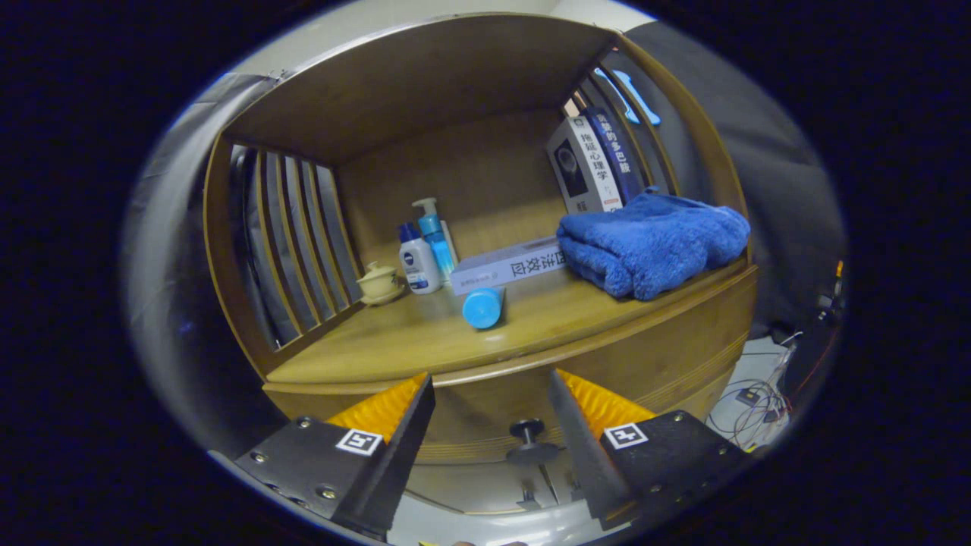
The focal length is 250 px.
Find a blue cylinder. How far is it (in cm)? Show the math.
Location: (484, 307)
Endpoints: (462, 309), (502, 309)
Size in the image = 502 - 462 = 40 px
Actual size ~ 3.1 cm
Distance = focal length * actual size / size in the image = 250 * 3.1 / 40 = 19.4 cm
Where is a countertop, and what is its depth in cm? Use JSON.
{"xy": [425, 334], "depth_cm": 22.0}
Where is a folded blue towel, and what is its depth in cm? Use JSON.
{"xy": [652, 243], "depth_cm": 14.5}
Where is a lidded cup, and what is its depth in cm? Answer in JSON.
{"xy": [379, 281], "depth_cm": 40.0}
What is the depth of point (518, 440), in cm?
15.5
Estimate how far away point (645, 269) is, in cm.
14.2
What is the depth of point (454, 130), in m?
0.42
